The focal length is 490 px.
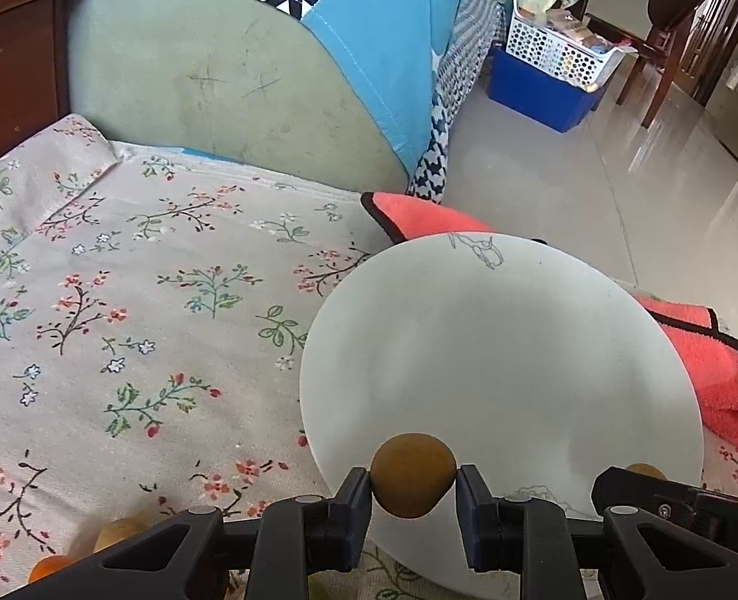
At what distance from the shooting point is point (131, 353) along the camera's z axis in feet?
0.720

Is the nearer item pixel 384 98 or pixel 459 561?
pixel 459 561

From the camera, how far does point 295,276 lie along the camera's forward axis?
0.280m

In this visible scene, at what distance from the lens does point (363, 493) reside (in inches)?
4.82

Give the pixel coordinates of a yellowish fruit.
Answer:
[119,533]

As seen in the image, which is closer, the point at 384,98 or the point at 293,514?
the point at 293,514

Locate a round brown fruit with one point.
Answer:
(413, 474)

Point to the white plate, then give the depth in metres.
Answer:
(501, 366), 0.238 metres

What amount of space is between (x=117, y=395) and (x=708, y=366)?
0.315 meters

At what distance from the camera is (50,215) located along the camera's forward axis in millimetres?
294

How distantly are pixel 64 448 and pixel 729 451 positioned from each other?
1.201 ft

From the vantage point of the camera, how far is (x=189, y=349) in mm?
228

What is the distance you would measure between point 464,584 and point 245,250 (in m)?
0.224

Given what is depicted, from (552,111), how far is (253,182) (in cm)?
149.6

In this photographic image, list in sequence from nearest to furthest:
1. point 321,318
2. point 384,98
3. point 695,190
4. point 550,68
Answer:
1. point 321,318
2. point 384,98
3. point 550,68
4. point 695,190

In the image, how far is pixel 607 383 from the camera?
23.4cm

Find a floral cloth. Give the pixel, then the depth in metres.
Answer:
(89, 315), 0.231 metres

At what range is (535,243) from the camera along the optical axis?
28.2 cm

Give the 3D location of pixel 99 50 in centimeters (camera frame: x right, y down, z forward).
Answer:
(-23.0, -21.6, 32.8)

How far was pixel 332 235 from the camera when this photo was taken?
1.039 ft

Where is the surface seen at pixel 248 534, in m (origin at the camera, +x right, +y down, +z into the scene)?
(-0.026, 0.048, 0.091)
